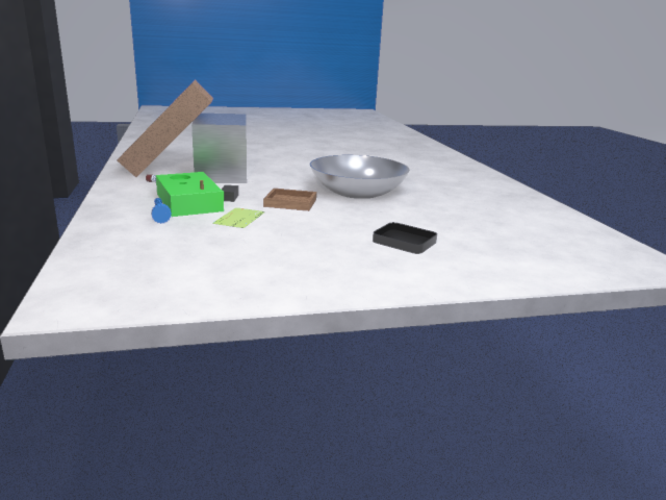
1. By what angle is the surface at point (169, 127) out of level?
90 deg
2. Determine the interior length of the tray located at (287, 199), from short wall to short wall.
2.7 in
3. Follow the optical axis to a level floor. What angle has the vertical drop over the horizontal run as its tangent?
22 deg
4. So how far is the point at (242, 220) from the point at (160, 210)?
4.9 in
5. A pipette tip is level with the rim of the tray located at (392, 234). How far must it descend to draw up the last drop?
0.5 in
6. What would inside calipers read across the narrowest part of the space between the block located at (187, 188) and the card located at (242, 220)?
0.3 in
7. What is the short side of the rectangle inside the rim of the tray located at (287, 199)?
2.3 in
